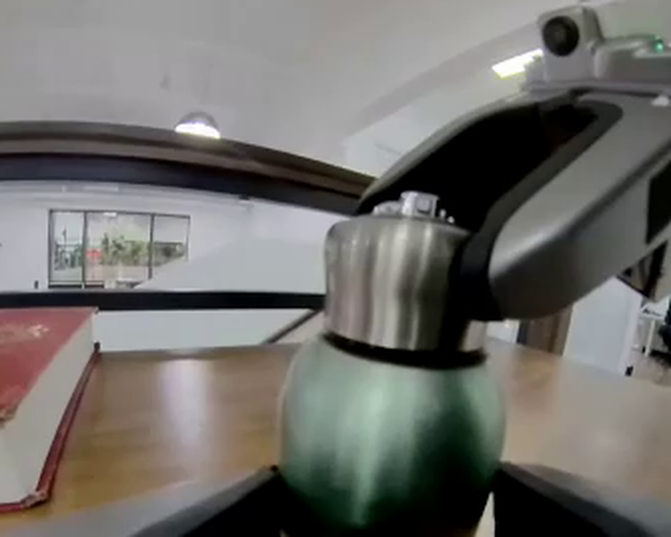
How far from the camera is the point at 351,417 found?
74 mm

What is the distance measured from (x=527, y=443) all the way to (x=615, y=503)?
6.44 inches

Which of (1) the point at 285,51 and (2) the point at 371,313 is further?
(1) the point at 285,51

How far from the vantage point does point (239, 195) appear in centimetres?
46.7

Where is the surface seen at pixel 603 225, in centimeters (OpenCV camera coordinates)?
(5.3, -1.1, 4.8)

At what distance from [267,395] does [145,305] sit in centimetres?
28.1

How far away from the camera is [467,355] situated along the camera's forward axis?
0.267 ft

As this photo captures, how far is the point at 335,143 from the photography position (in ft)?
10.305

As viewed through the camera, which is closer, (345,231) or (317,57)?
(345,231)

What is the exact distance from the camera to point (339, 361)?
83 mm

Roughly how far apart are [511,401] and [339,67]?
10.549 feet

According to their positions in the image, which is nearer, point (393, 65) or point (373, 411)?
point (373, 411)

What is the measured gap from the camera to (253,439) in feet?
0.578

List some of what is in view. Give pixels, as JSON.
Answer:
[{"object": "green indicator light", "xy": [657, 45]}]

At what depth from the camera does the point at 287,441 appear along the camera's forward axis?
87 millimetres

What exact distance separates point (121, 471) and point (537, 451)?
0.273m

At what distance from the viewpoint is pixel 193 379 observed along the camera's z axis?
0.265m

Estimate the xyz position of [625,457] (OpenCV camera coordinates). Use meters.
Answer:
(0.222, 0.138, 0.137)
